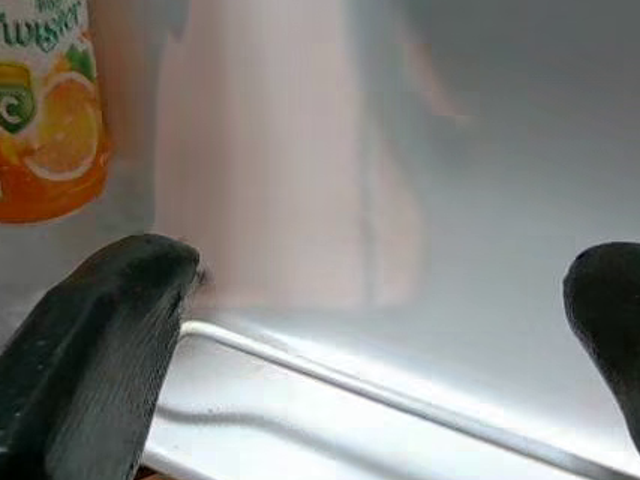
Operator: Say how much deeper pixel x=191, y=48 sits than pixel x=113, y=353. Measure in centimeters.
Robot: 12.4
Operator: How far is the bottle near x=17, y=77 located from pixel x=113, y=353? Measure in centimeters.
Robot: 13.8
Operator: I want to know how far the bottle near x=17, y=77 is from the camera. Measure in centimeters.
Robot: 17.7
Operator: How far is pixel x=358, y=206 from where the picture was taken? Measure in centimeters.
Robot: 20.2
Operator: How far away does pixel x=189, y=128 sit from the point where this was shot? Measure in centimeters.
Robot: 21.0
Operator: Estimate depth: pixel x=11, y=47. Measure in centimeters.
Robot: 17.2
